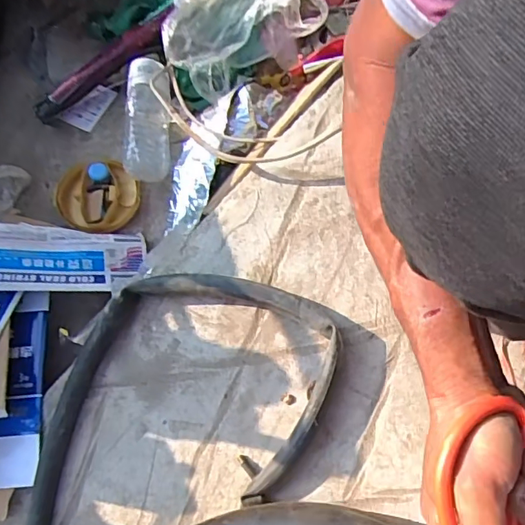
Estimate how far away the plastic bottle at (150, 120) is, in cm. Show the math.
Edge pixels: (148, 58), (147, 182)
Physical span ≈ 19.9 cm
Span in the image = √((148 − 147)² + (182 − 58)²) = 124 px
Focal length ≈ 500 px
Distance from the camera = focal length × physical span / span in the image = 500 × 19.9 / 124 = 80.2 cm
